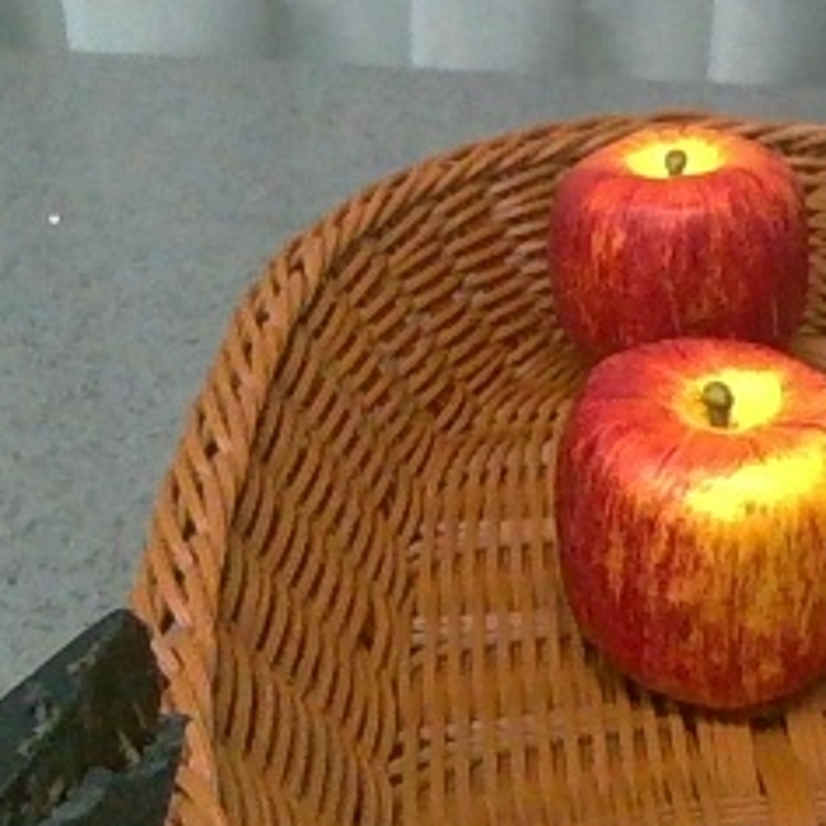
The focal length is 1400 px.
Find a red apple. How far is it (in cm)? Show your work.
Location: (719, 470)
Endpoints: (694, 702), (739, 344)
Size in pixels = sqrt((739 - 694)^2 + (702 - 344)^2) = 361 px
True size: about 7.5 cm
Distance = focal length * true size / size in pixels = 1400 * 7.5 / 361 = 29.1 cm
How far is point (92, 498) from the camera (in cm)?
36.7
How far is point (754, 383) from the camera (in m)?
0.293
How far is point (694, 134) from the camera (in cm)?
38.4
